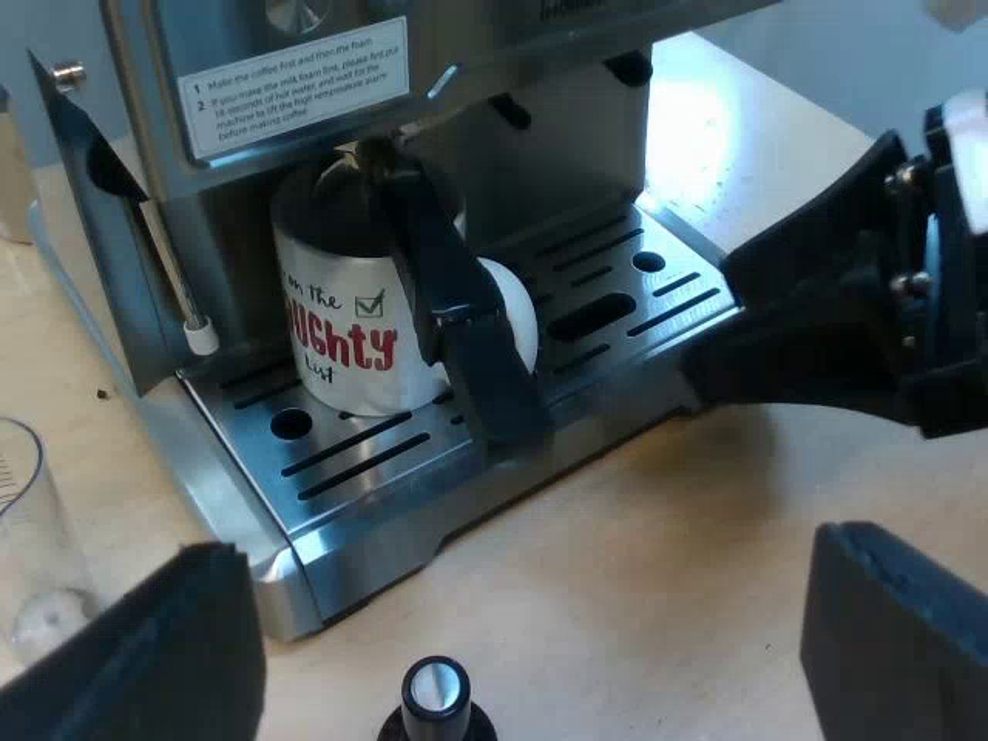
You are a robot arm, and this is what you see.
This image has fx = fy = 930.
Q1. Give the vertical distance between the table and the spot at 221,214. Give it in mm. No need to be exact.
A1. Roughly 140 mm.

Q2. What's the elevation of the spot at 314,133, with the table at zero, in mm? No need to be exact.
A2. Roughly 234 mm.

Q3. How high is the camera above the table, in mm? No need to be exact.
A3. Roughly 386 mm.

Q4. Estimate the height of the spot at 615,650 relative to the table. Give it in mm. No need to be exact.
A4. Roughly 0 mm.

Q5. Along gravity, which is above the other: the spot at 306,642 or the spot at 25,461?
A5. The spot at 25,461.

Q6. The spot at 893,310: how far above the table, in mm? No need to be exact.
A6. Roughly 211 mm.

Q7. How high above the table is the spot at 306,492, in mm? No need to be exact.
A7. Roughly 55 mm.

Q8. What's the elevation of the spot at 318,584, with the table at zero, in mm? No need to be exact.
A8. Roughly 40 mm.

